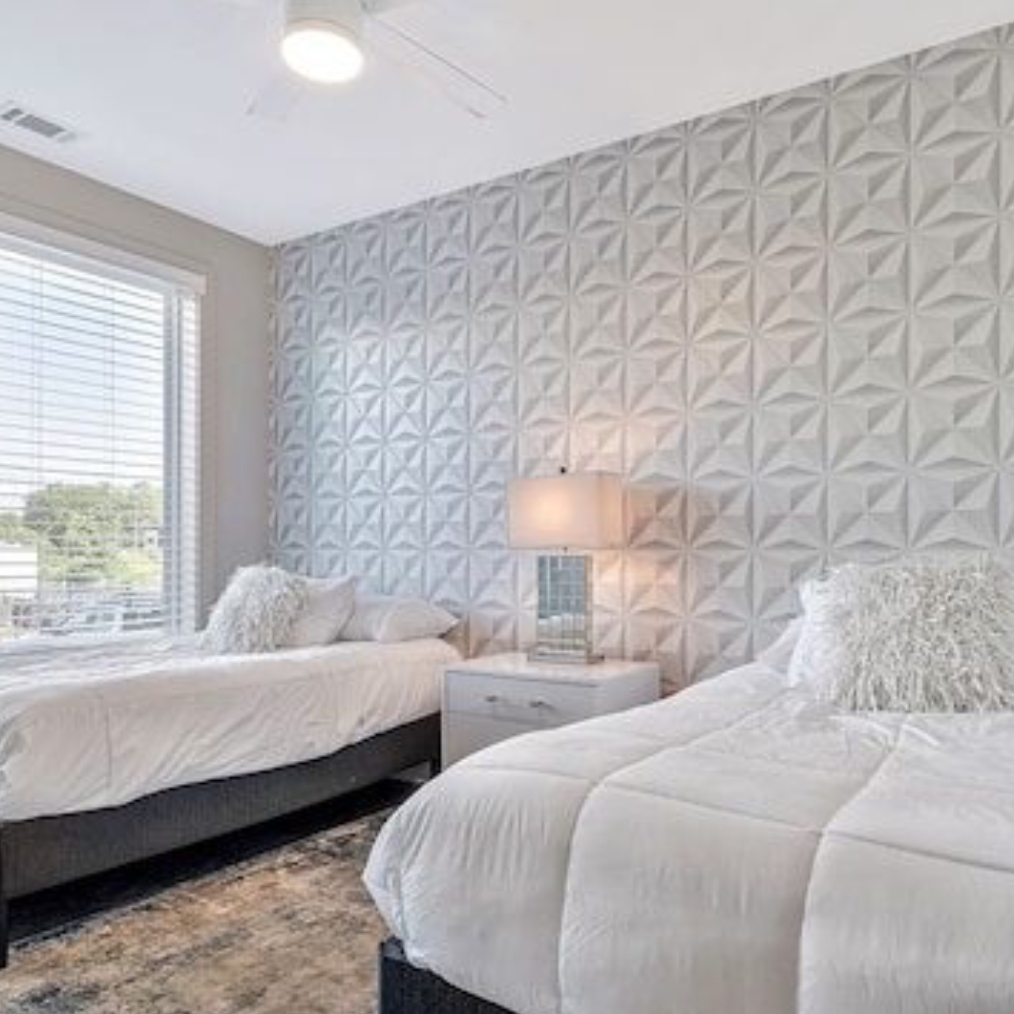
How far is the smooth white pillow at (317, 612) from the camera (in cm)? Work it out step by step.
Edges: (287, 645), (356, 580)
Physical size ≈ 40.9 cm
Apparent size = √((356 − 287)² + (645 − 580)²) = 95 px
Focal length ≈ 850 px
Distance from the camera = focal length × physical size / apparent size = 850 × 40.9 / 95 = 365.9 cm
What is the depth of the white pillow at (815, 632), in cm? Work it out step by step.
Edges: (840, 565), (820, 699)
Physical size ≈ 36.4 cm
Apparent size = √((840 − 820)² + (699 − 565)²) = 135 px
Distance from the camera = focal length × physical size / apparent size = 850 × 36.4 / 135 = 229.2 cm
